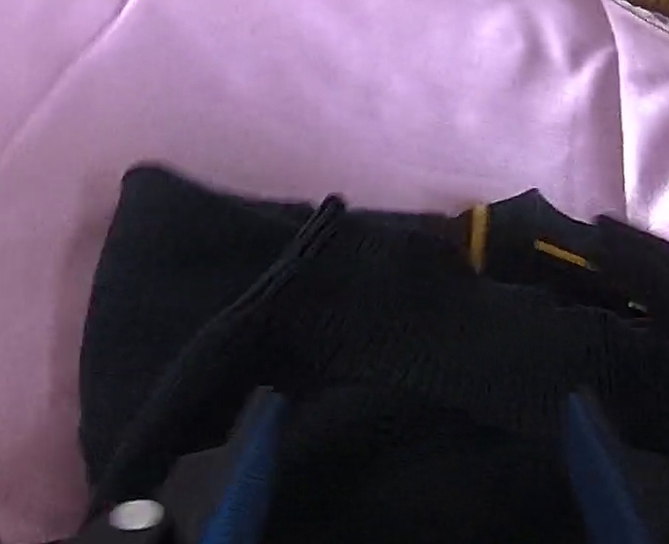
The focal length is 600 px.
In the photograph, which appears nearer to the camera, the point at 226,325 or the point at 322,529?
the point at 322,529

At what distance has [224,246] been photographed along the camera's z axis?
16.5 cm

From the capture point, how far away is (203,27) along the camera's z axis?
0.807ft

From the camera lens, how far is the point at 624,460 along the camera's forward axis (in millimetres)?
85

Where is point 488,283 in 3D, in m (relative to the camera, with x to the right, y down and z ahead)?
(0.047, 0.004, 0.178)

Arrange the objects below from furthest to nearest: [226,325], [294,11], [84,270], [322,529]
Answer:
[294,11] → [84,270] → [226,325] → [322,529]

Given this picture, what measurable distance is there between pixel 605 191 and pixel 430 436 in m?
0.15

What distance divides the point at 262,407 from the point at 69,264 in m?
0.10

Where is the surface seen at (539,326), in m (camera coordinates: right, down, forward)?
(0.059, 0.016, 0.166)

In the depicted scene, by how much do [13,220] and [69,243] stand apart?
0.02 meters

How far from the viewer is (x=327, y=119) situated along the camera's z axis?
23.4 cm

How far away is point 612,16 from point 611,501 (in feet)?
1.02

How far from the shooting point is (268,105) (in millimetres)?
232

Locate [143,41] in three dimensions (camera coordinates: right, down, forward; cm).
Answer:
(-8.6, -9.8, 23.7)

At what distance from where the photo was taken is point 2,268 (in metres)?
0.16

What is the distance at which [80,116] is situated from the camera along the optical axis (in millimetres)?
207

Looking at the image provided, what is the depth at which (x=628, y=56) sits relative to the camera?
27.7 cm

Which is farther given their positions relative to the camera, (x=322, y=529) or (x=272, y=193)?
(x=272, y=193)

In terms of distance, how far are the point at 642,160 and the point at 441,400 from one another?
0.17m

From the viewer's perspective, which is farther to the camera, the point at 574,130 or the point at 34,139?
the point at 574,130

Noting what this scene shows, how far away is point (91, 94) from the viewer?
0.21 metres

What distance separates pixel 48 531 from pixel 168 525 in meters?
0.07

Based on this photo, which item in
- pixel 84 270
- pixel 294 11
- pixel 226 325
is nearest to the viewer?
pixel 226 325
